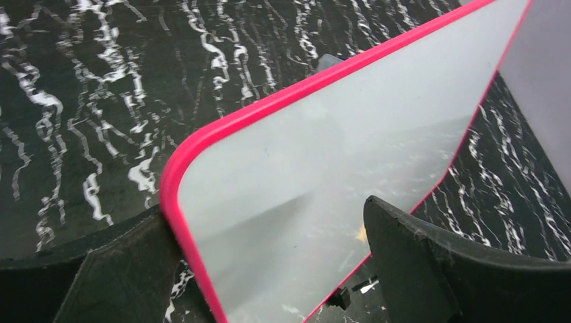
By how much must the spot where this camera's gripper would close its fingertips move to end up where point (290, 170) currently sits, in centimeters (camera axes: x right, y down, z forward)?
(0.8, -1.5, 0.0)

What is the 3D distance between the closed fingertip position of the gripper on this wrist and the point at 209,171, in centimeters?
4.8

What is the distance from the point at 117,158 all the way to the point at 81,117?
0.06m

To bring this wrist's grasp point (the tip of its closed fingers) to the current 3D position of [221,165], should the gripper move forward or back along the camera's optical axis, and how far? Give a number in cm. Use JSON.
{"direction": "back", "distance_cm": 3.6}

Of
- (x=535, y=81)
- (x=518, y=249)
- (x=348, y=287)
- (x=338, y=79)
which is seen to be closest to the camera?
(x=338, y=79)

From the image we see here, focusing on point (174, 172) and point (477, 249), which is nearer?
point (477, 249)

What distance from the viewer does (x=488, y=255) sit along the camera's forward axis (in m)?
0.07

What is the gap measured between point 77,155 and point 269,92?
0.27m

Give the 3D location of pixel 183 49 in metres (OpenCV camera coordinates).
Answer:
(-0.139, -0.166, 0.417)

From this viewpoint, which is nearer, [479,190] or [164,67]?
[164,67]

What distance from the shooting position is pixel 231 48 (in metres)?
0.45

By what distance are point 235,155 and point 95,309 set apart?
0.07 meters

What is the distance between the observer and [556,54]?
652 millimetres

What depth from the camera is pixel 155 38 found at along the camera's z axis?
0.41 m

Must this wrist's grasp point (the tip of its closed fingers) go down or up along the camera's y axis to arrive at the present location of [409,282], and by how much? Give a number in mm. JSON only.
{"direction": "down", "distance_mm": 21}

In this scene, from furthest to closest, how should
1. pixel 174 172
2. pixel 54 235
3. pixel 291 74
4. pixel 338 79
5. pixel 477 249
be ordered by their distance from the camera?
pixel 291 74, pixel 54 235, pixel 338 79, pixel 174 172, pixel 477 249

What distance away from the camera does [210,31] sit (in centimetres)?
44.5

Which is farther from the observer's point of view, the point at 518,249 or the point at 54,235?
the point at 518,249

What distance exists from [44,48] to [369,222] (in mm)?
423

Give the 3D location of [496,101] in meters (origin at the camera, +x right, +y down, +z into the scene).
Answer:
(0.507, -0.147, 0.673)

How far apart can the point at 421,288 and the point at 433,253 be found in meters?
0.01

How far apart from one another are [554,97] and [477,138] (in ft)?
0.84

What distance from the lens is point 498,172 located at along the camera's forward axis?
0.59m

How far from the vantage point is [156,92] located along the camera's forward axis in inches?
14.98

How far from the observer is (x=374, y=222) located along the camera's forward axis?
13.1 cm

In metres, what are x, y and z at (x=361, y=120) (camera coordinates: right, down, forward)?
(0.048, -0.026, 0.174)

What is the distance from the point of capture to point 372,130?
192mm
